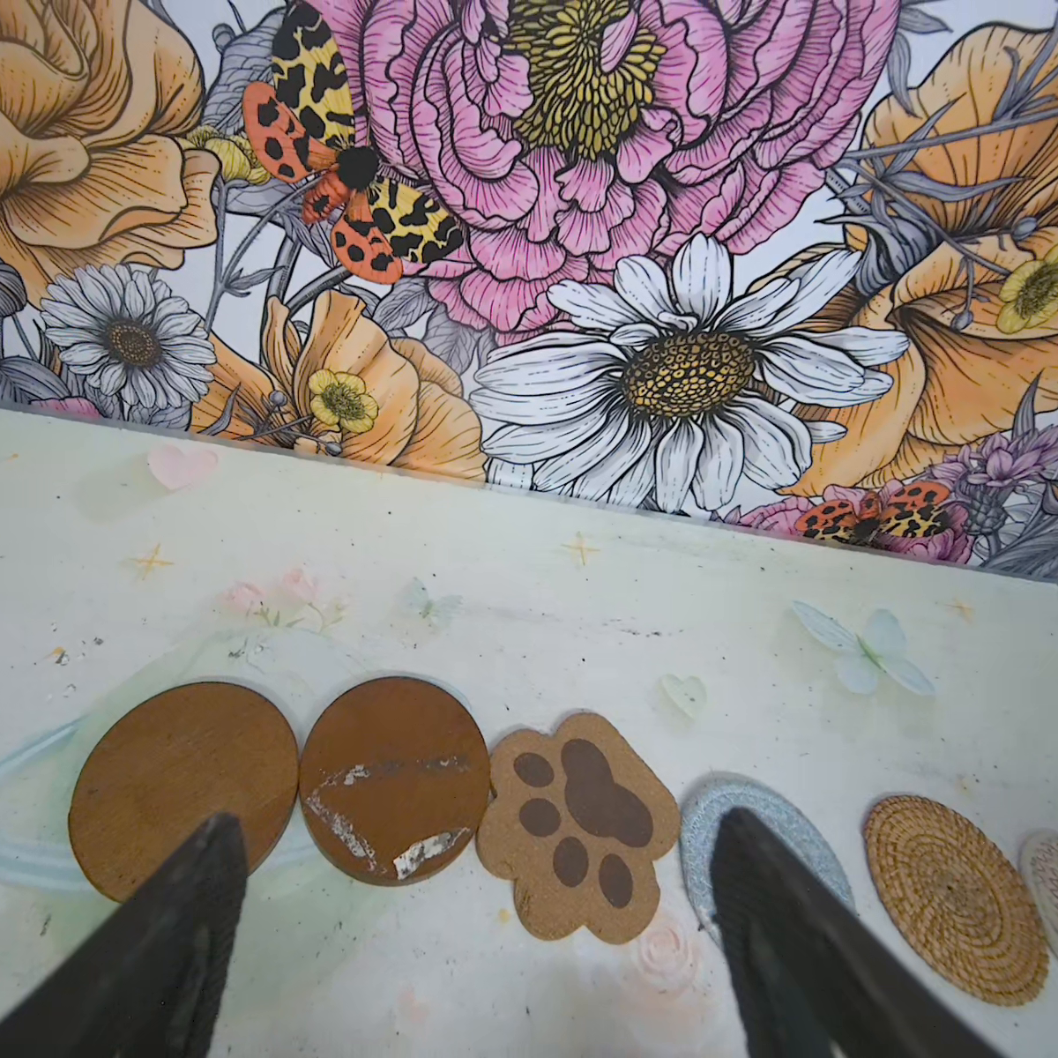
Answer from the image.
(1) teleop here, will the tan paw-print coaster at <583, 817> fit between the pads at 200 millimetres open? Answer yes or no.
Solution: yes
(2) In this picture, how far from the camera is the tan woven round?
Solution: It's 369 millimetres away.
